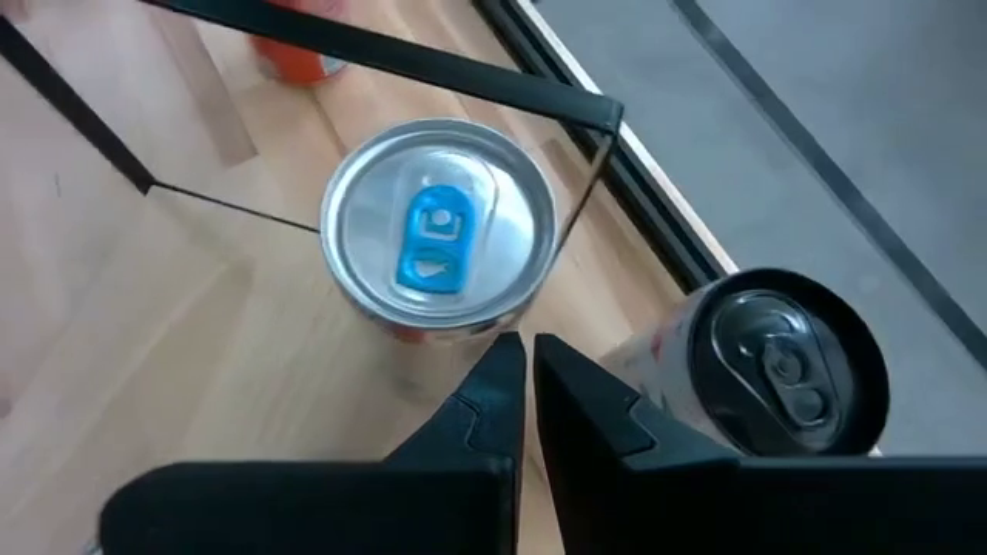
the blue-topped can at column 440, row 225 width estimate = 5.0 centimetres
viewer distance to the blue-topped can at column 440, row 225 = 10.9 centimetres
